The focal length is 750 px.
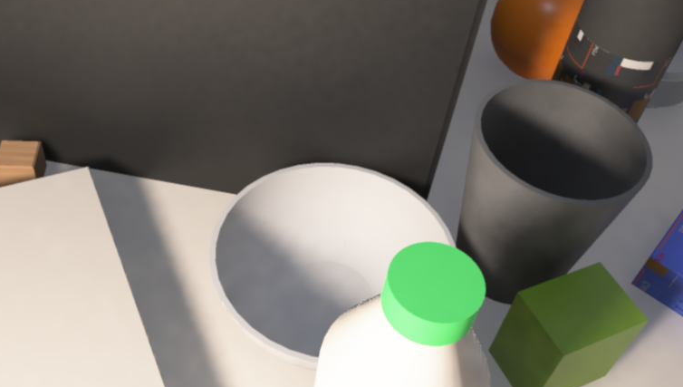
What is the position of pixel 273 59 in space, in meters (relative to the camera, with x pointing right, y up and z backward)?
(-0.036, 0.070, -0.389)

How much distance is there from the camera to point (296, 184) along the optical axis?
43.4 cm

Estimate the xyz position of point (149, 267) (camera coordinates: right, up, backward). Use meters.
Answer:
(-0.110, -0.042, -0.427)

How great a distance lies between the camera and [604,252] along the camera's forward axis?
1.555ft

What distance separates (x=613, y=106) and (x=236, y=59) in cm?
20.4

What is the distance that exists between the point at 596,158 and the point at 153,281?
10.20 inches

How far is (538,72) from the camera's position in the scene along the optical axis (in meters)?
0.55

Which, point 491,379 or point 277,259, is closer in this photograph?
point 491,379

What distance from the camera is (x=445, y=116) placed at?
401 millimetres

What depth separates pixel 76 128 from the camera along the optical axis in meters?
0.45

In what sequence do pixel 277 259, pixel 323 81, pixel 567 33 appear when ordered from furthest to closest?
pixel 567 33, pixel 277 259, pixel 323 81

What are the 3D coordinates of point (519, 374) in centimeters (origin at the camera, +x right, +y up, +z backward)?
(9.4, -9.5, -39.2)

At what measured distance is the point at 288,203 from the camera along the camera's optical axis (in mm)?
437

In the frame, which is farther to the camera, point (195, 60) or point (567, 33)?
point (567, 33)

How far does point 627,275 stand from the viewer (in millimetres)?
464

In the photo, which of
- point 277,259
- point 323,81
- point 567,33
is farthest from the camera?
point 567,33

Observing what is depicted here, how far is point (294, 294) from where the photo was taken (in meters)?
0.42

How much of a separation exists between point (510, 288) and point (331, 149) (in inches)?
5.08

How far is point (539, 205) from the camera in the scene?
35.8 cm

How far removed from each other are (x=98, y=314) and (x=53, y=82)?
139mm

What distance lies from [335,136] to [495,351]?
0.15m

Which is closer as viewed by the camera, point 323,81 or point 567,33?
point 323,81

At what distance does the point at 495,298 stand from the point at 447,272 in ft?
0.72
